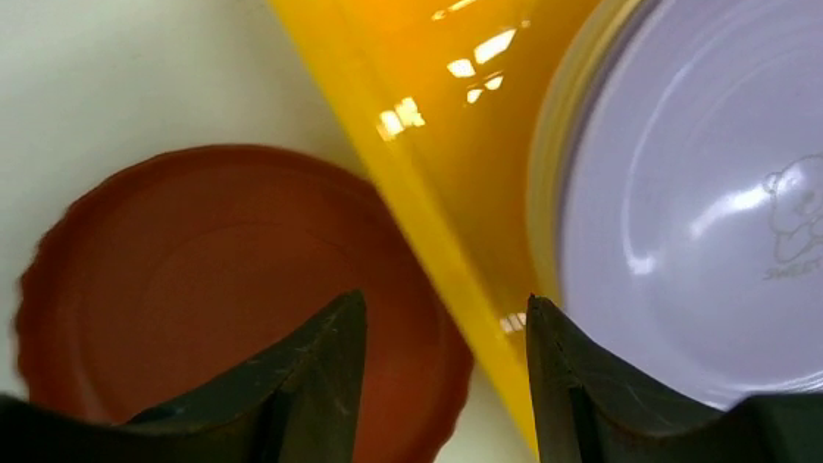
Q: How far apart are the jaw tips and the little bear drawing (inches)? No need to be exact. Answer in a sentence.
A: Distance is 5 in.
Q: Advance the TCP 9 in along its approach direction: would it remain short of the yellow plastic bin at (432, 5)?
A: No
Q: to reach the small dark red round plate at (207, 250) do the jaws go right?
A: No
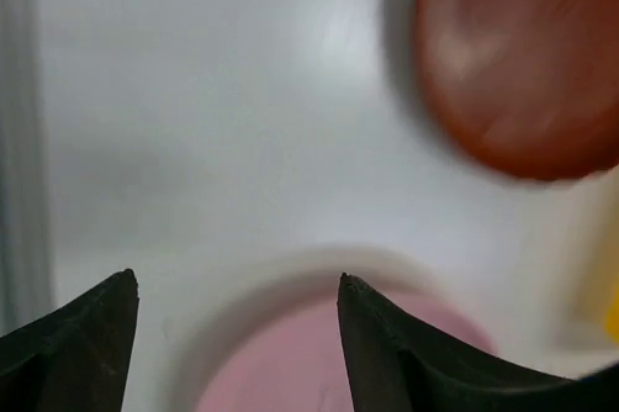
Q: How far apart are the jaw tips and the small dark red round plate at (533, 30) (inches)? No need to be exact. Answer in a sentence.
A: Distance is 8 in.
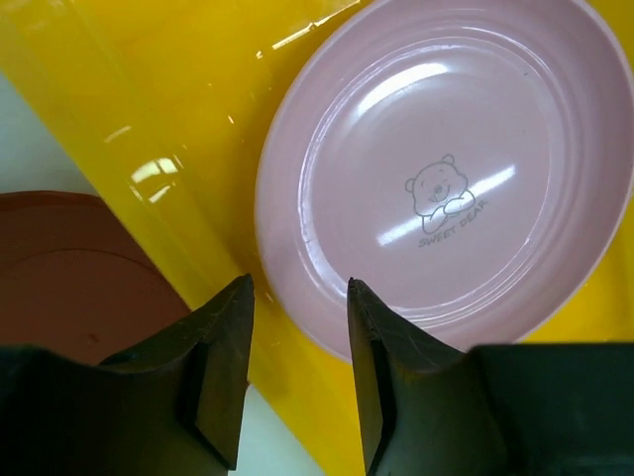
Q: How far apart are the jaw tips and the round matte pink plate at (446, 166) (inches)? No need to be exact. Answer in a sentence.
A: Distance is 4 in.
